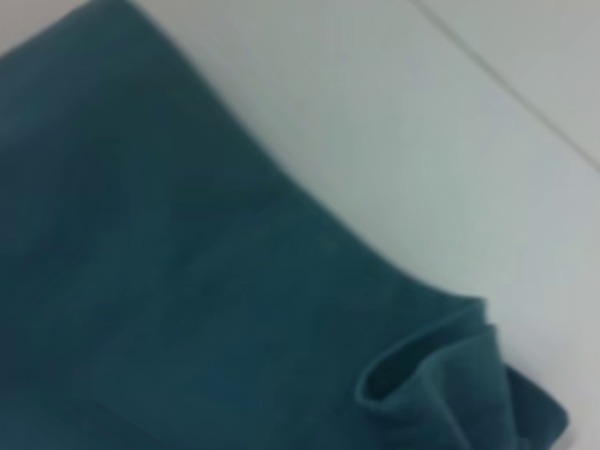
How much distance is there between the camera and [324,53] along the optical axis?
33.2 centimetres

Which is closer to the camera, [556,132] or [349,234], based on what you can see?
[349,234]

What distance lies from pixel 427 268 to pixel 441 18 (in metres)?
0.138

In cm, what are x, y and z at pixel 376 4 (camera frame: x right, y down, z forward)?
(3.7, -10.7, 35.4)

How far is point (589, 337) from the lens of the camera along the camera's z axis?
295 millimetres

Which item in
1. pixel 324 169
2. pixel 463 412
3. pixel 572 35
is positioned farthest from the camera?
pixel 572 35

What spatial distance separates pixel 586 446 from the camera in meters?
0.272

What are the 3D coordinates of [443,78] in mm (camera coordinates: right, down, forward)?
(67, -69, 342)

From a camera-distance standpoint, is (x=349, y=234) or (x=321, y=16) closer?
(x=349, y=234)

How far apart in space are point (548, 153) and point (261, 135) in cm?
13.5

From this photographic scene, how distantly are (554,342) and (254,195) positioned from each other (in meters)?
0.134

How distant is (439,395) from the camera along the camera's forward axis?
0.853 feet

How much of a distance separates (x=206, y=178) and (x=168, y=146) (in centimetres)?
2.0

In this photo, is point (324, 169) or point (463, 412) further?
point (324, 169)

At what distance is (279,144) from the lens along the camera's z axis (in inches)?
12.01

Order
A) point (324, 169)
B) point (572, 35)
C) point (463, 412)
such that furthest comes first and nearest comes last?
1. point (572, 35)
2. point (324, 169)
3. point (463, 412)

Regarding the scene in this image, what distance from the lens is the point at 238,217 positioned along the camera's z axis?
283mm

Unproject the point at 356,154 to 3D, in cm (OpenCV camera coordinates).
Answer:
(2.4, -3.0, 31.1)

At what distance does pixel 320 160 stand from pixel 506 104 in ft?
0.334

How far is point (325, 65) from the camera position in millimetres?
330

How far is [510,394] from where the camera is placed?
27.3cm

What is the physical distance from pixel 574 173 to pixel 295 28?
0.145m

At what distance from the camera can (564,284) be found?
30.4cm
